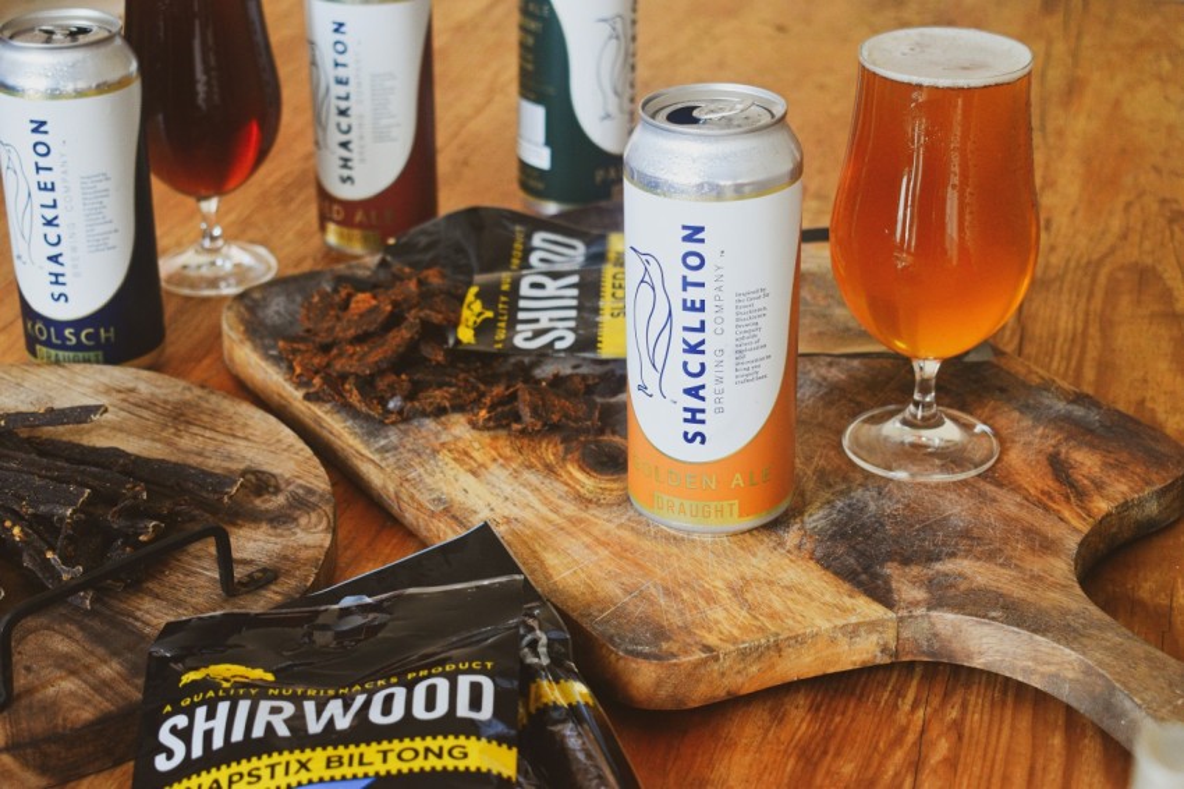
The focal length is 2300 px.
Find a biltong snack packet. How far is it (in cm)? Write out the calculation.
Pixel: (527, 282)
Edge pixels: (401, 237), (624, 315)
Size in the image = √((624 - 401)² + (315 - 237)²) = 236 px
Real size ≈ 10.9 cm
Depth = focal length · real size / size in the image = 2300 · 10.9 / 236 = 106.2 cm
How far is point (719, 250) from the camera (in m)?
0.828
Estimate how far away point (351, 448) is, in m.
0.964
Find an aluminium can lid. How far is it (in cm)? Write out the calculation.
Pixel: (713, 109)
Edge pixels: (641, 109), (784, 109)
Size in the image = 784 - 641 = 143 px
Real size ≈ 5.2 cm
Depth = focal length · real size / size in the image = 2300 · 5.2 / 143 = 83.6 cm
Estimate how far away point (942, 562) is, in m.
0.878
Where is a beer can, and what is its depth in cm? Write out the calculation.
Pixel: (712, 305)
Edge pixels: (708, 531), (712, 84)
Size in the image = √((712 - 708)² + (531 - 84)²) = 447 px
Real size ≈ 16.4 cm
Depth = focal length · real size / size in the image = 2300 · 16.4 / 447 = 84.4 cm
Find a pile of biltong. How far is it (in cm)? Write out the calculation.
Pixel: (421, 358)
Edge pixels: (301, 319), (599, 411)
Size in the image = √((599 - 301)² + (411 - 319)²) = 312 px
Real size ≈ 13.7 cm
Depth = focal length · real size / size in the image = 2300 · 13.7 / 312 = 101.0 cm
